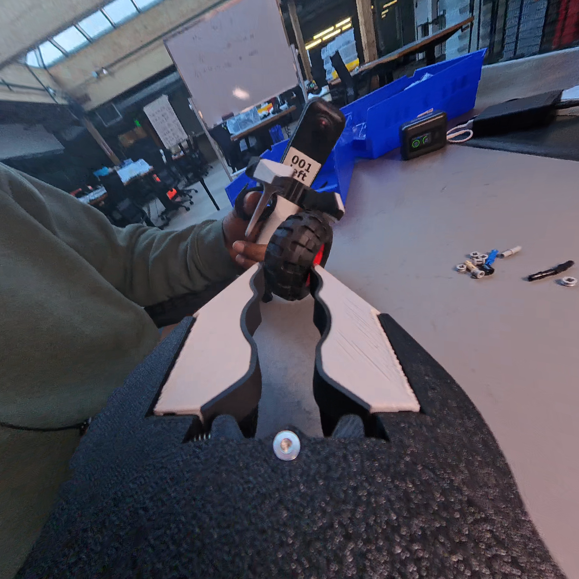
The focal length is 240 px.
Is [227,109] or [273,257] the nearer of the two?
[273,257]

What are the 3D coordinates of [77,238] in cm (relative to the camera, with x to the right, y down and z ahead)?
(-26.5, -6.4, 30.3)

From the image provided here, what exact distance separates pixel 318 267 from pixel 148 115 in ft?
8.565

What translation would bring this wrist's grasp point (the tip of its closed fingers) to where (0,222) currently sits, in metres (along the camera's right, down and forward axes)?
(-0.260, -0.046, 0.066)

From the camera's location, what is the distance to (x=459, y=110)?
55.9 centimetres

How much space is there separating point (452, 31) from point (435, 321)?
12.137 feet

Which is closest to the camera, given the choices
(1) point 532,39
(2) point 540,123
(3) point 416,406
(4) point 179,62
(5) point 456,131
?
(3) point 416,406

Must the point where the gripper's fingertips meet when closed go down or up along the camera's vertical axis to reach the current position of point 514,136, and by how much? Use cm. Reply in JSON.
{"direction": "up", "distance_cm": 23.0}

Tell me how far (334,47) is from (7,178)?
6.166 meters

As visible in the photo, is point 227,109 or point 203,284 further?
point 227,109

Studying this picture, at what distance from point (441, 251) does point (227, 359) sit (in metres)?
0.269

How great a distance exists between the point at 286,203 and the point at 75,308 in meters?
0.227

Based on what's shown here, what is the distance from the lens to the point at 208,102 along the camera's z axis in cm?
204.5

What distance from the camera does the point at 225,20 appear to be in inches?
71.12

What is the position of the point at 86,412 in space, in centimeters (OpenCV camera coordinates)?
(-17.5, 10.6, 21.0)

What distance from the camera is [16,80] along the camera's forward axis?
14.423 ft

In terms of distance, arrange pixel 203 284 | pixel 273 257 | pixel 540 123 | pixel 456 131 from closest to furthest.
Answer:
pixel 273 257 < pixel 203 284 < pixel 540 123 < pixel 456 131

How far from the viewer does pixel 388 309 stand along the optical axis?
0.232 meters

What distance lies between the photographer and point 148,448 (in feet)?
0.179

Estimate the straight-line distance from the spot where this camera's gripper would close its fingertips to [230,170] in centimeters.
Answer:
371.3

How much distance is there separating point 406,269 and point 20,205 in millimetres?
407

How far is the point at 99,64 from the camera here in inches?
192.08

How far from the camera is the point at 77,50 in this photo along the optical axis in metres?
4.726

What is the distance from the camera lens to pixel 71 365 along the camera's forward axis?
21.3cm

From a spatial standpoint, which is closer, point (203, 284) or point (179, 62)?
point (203, 284)

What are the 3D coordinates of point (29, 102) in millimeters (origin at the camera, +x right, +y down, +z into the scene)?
(-4946, -3554, 4614)

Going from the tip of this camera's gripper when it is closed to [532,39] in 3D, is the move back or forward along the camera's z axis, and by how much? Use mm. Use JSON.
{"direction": "forward", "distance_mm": 3227}
